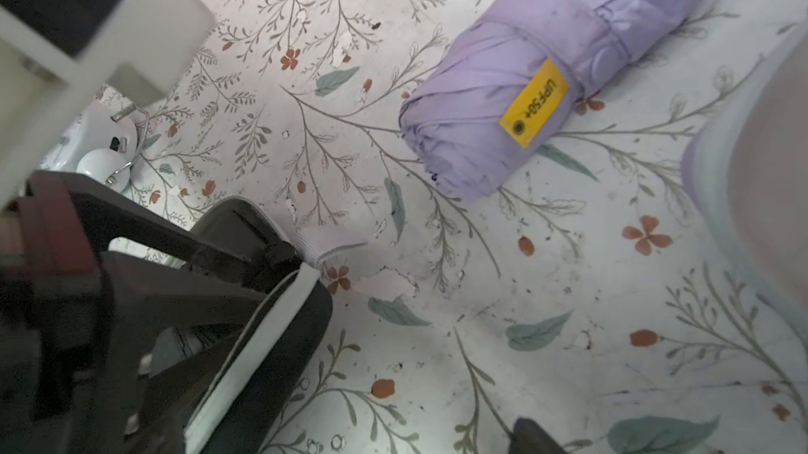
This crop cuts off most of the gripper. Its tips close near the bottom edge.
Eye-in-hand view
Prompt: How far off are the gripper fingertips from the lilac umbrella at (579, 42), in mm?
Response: It's 155mm.

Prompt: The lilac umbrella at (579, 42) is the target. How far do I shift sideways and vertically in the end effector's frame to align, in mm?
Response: It's 88mm right and 74mm up in the gripper's frame.

